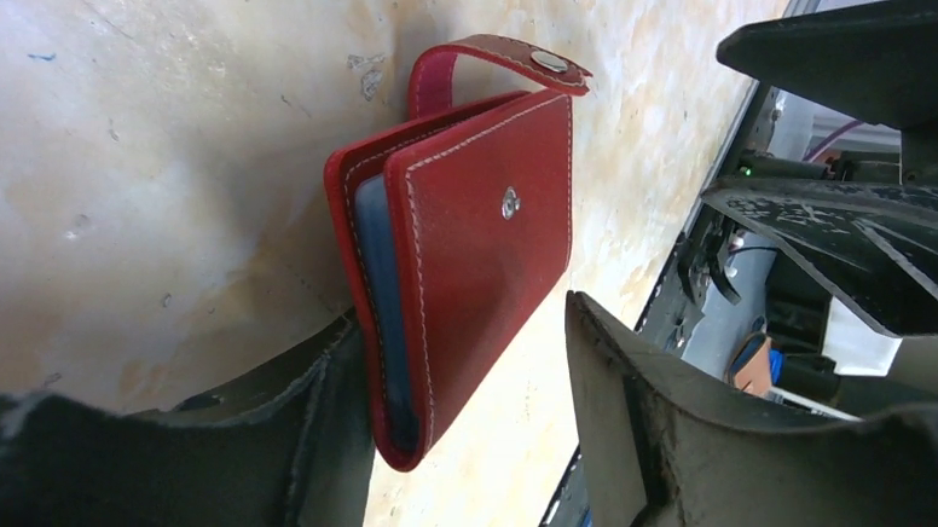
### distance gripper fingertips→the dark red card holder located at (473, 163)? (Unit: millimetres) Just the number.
49

